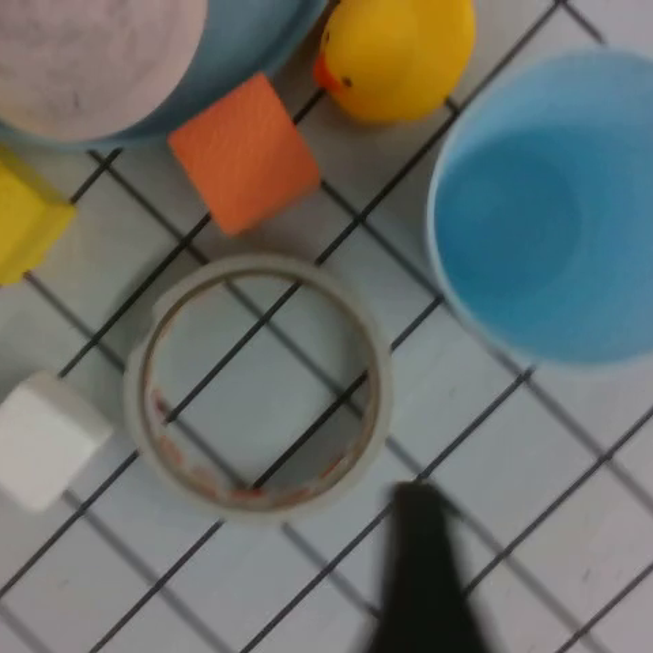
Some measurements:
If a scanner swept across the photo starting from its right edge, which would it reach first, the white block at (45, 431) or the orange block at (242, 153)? the orange block
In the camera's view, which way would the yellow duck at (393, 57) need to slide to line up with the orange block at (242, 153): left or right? left
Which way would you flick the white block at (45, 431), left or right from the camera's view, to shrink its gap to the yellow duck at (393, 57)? right
